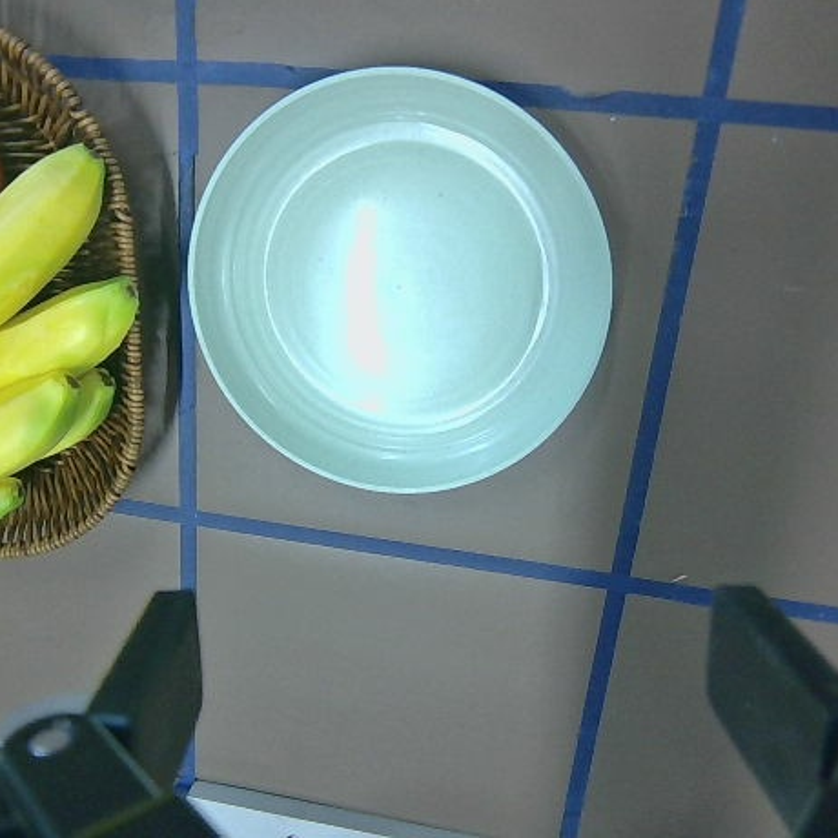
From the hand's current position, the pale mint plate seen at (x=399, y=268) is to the left.
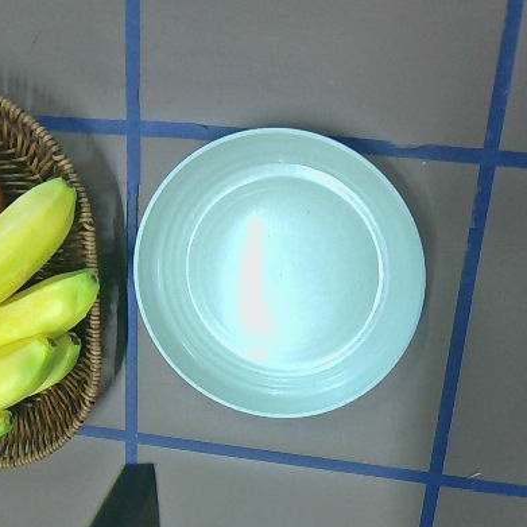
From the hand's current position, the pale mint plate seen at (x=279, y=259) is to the left.
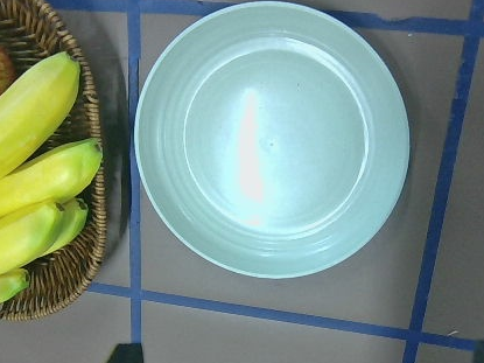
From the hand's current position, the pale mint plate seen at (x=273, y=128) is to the left.
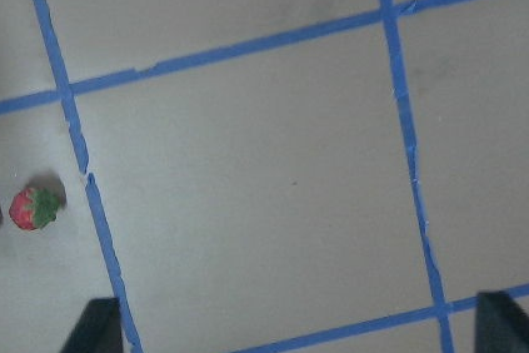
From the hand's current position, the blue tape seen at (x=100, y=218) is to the left.
